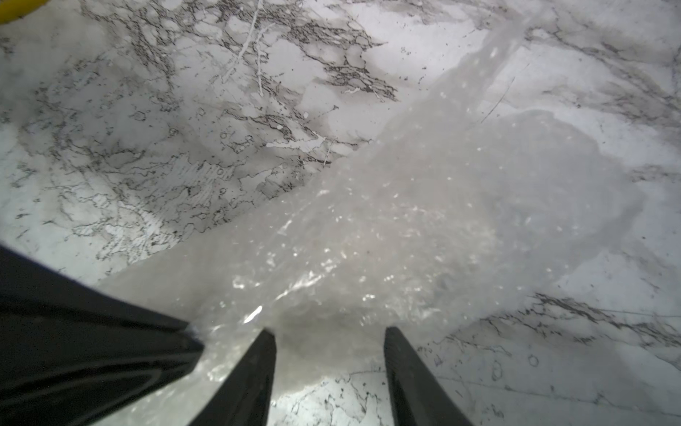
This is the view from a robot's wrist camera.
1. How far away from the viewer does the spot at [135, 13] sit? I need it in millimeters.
250 mm
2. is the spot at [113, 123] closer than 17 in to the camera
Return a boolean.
True
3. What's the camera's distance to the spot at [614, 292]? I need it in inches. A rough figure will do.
6 in
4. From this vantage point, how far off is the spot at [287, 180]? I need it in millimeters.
192 mm
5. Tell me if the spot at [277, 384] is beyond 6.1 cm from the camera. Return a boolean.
True
